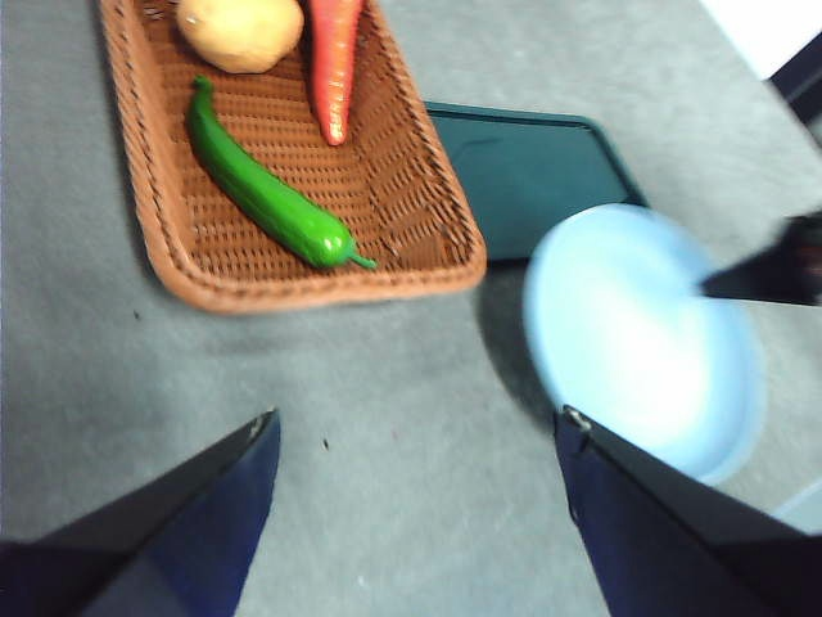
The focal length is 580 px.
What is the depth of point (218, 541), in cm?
9.8
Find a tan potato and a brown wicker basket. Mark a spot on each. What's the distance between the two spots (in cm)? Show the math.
Tan potato: pixel (239, 31), depth ≈ 37.0 cm
Brown wicker basket: pixel (424, 212), depth ≈ 38.8 cm
Gap across the image ≈ 16.1 cm
Depth gap = 38.8 − 37.0 = 1.8 cm
Total distance = √(gap across the image² + depth gap²) = √(16.1² + 1.8²) = 16.2 cm
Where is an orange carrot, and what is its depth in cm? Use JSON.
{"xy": [334, 63], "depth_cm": 41.3}
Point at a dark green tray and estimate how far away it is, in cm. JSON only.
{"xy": [527, 175], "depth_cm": 52.7}
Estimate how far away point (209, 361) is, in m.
0.321
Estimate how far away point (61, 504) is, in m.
0.260
